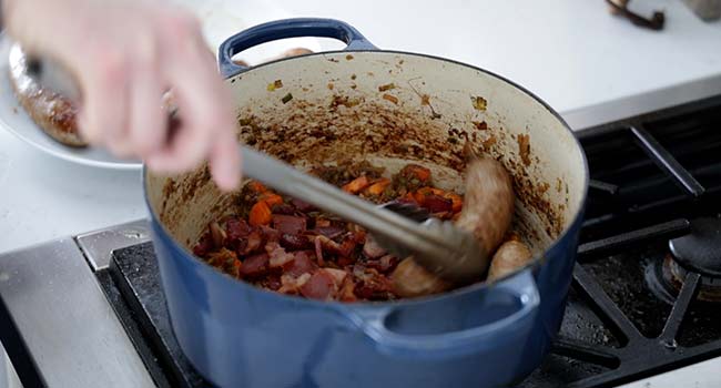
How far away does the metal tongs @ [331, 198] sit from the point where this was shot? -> 90.6 cm
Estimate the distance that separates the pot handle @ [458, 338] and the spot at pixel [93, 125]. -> 23.9 cm
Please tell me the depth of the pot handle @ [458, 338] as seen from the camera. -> 87.1 cm
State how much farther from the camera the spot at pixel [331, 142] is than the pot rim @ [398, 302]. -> 28.9 cm
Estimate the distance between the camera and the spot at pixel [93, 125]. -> 75.6 cm
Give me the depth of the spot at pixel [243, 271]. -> 106.0 cm
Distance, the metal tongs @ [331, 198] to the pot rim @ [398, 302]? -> 7.1 cm
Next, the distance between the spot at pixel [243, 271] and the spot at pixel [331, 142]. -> 15.4 cm
